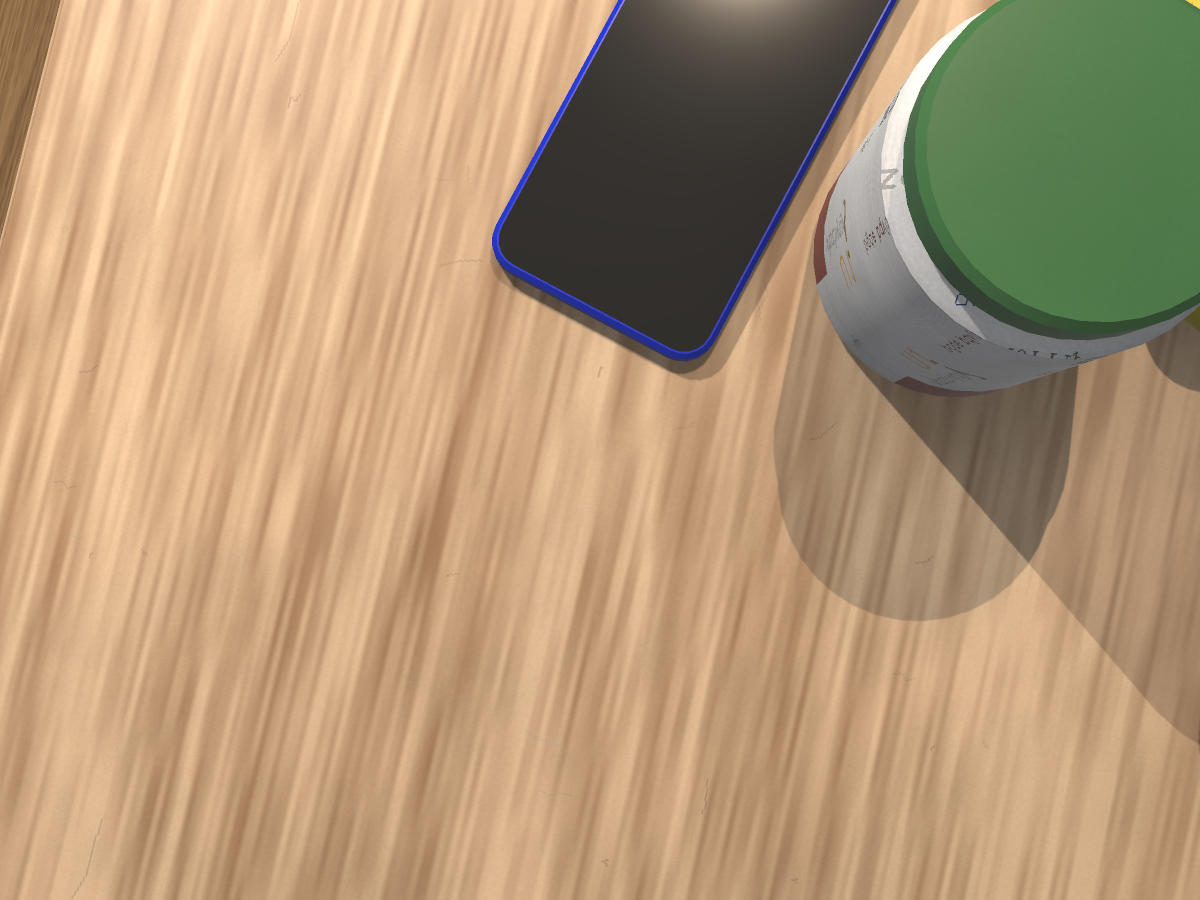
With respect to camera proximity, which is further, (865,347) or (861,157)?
(865,347)

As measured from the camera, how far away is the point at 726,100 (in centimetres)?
39.2

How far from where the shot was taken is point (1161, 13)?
11.05 inches

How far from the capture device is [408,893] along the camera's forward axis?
390 millimetres

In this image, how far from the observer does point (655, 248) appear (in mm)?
390

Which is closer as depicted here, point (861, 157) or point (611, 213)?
point (861, 157)

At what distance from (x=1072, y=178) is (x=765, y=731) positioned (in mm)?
183

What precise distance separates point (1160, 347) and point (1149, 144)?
132 millimetres

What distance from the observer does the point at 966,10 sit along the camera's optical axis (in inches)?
15.84

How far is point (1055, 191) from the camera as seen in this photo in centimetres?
27.9

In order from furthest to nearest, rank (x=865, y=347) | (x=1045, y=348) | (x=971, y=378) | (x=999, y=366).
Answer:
(x=865, y=347) > (x=971, y=378) > (x=999, y=366) > (x=1045, y=348)

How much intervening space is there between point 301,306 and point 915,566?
0.19 meters

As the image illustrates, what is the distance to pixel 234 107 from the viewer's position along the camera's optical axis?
1.314ft

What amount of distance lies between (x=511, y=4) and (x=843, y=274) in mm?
131

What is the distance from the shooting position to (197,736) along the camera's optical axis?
392 millimetres

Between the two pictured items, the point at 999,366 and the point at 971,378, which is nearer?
the point at 999,366

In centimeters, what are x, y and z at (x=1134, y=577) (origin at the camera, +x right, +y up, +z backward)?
(15.3, -3.6, -39.4)

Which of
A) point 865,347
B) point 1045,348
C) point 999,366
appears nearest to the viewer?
point 1045,348

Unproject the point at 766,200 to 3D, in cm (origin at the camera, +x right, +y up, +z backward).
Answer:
(4.7, 7.1, -39.1)

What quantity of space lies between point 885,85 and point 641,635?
0.17 m

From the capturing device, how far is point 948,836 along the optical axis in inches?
15.38

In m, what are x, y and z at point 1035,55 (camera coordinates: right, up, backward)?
(0.088, 0.080, -0.280)

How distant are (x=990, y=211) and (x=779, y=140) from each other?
0.405 feet
